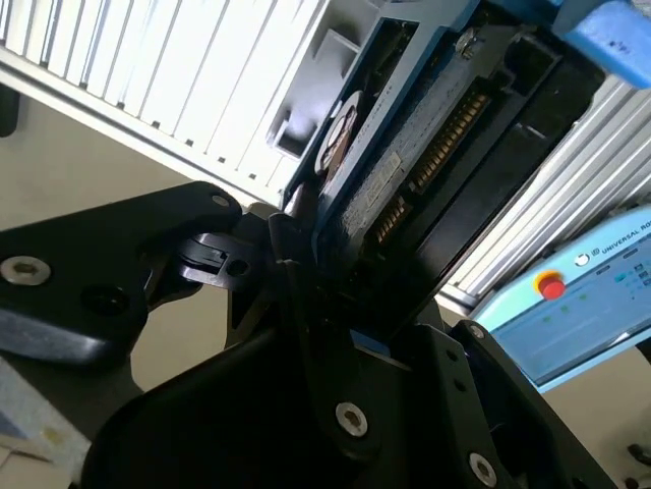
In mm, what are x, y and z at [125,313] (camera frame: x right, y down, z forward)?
(-32, 10, 64)

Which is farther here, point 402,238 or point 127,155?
point 127,155

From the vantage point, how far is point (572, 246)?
0.499m

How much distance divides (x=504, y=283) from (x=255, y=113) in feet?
1.328

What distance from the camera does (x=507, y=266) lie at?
1.814 feet

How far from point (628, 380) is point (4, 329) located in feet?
7.691

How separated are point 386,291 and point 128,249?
6.0 centimetres

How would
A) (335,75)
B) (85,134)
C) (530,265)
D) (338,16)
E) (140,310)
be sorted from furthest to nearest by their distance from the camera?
(85,134) → (530,265) → (335,75) → (338,16) → (140,310)

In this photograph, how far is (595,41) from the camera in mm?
68

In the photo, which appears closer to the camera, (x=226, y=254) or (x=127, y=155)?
(x=226, y=254)

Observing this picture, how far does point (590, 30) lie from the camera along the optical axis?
0.221ft

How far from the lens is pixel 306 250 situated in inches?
4.28

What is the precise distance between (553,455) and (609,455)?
277.3cm

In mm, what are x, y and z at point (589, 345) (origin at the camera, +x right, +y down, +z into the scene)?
(383, 142, 579)

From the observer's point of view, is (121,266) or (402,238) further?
(402,238)

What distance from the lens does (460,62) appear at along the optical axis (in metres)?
0.092

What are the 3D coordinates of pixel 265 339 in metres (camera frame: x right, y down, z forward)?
(-0.012, 0.018, 0.080)

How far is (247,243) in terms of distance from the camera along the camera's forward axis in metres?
0.105

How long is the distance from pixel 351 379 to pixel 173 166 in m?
0.456

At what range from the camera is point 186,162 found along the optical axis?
0.472 m

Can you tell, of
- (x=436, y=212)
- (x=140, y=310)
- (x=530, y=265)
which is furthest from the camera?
(x=530, y=265)

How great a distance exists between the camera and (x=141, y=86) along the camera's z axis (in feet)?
1.405

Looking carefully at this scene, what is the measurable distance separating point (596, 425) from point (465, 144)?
251.3cm
